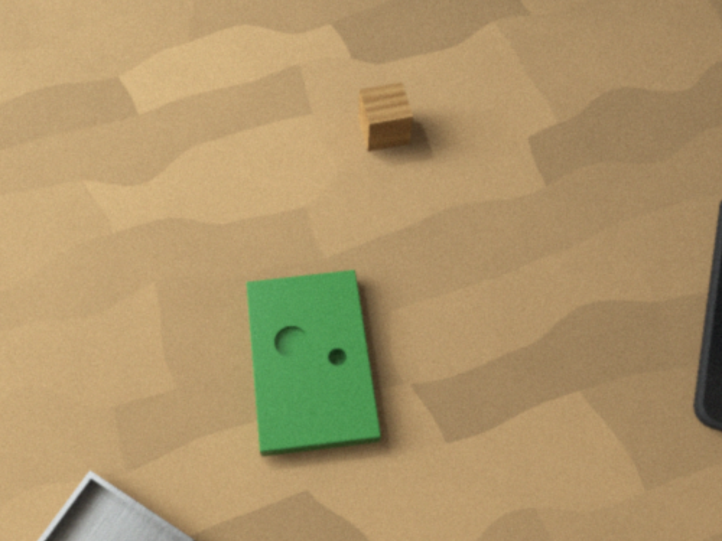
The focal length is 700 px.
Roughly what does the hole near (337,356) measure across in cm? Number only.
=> 1
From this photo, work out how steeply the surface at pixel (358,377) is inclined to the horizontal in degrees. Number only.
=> 0
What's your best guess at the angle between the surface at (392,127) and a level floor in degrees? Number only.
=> 89
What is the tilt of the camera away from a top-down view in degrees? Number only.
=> 28
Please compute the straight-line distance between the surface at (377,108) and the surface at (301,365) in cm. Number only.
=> 16
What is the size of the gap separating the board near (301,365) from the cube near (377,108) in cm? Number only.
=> 9
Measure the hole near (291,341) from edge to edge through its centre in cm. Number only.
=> 2
